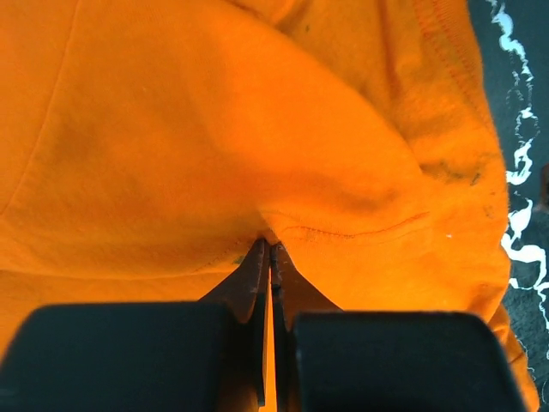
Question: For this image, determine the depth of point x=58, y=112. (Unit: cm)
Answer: Approximately 12.5 cm.

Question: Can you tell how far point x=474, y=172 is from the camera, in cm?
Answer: Approximately 14.2 cm.

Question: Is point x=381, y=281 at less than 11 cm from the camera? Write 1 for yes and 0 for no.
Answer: 0

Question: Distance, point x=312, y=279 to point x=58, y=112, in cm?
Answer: Approximately 12.9 cm.

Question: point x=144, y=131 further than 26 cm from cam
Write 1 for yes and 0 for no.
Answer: 0

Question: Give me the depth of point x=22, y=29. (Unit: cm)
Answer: Approximately 11.2 cm.

